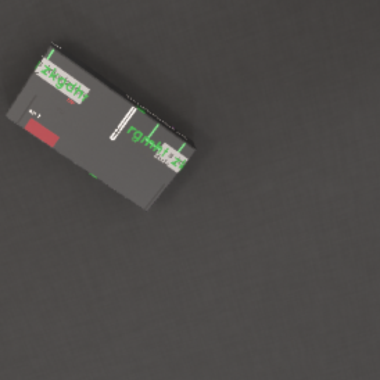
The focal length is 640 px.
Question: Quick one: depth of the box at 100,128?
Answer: About 37.0 centimeters

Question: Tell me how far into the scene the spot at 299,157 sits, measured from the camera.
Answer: About 41.2 centimeters

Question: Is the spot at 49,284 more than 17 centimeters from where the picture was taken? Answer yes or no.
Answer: Yes

